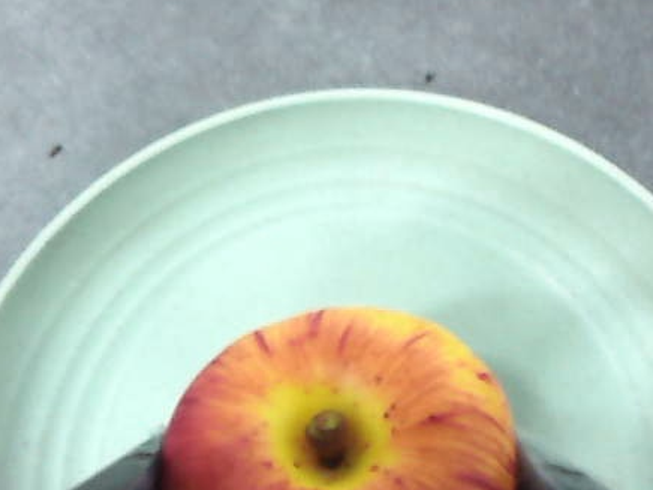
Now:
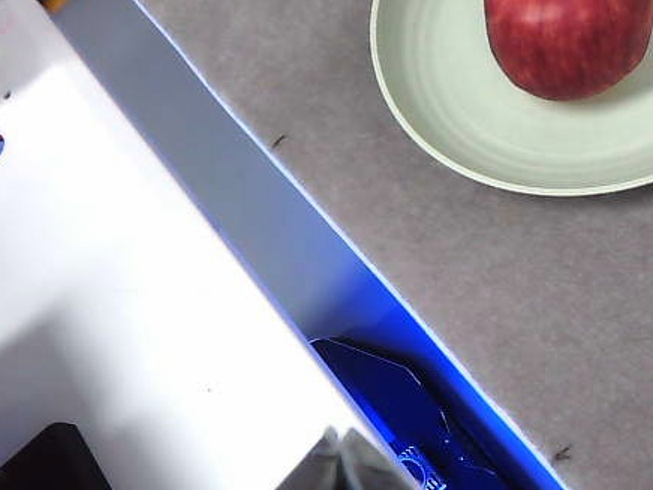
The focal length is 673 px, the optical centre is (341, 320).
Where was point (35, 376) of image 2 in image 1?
out of view
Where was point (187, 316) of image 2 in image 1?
out of view
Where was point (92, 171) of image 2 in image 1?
out of view
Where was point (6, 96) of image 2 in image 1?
out of view
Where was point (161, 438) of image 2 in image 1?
out of view
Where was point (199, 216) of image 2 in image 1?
out of view
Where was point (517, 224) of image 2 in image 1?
out of view
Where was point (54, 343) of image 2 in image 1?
out of view
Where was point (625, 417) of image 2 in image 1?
out of view
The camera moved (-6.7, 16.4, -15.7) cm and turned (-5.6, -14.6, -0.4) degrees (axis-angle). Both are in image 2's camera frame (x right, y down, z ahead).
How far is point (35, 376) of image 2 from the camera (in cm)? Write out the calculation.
Same point in image 1: out of view, so can't triangulate
Depth by eye ≈ 38.7 cm
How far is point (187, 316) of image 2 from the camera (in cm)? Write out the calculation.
Same point in image 1: out of view, so can't triangulate
Depth by eye ≈ 36.1 cm
